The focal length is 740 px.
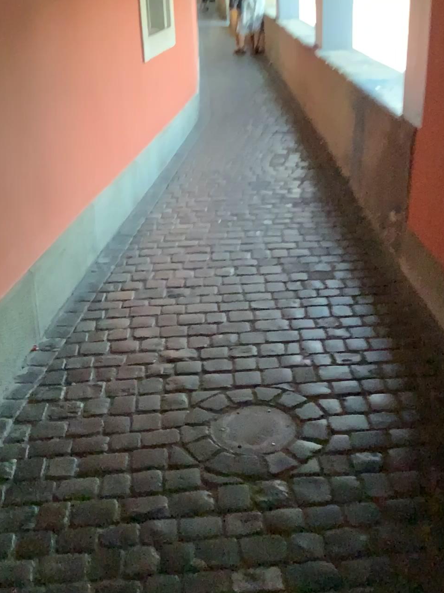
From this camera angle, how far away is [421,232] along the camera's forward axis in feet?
9.96

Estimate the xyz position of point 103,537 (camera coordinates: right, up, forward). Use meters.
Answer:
(-0.29, -0.59, 1.88)

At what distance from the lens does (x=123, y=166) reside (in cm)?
405

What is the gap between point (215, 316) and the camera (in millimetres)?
2927

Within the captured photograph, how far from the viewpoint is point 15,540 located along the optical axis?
1888 millimetres

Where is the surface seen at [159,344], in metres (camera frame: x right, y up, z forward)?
(-0.23, -0.18, 2.74)

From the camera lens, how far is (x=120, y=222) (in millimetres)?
3934

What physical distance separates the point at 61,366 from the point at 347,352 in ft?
3.29

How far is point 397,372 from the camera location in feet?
8.14

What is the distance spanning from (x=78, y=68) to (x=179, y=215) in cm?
107

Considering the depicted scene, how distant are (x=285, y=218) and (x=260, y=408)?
1.78 m

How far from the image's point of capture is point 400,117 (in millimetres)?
3617

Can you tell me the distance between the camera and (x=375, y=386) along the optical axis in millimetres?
2409

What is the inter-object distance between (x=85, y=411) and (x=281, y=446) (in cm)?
64

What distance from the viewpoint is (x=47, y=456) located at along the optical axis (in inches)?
85.6

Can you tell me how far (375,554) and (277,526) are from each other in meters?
0.25

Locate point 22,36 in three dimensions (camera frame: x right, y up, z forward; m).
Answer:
(-0.69, 0.90, 2.56)
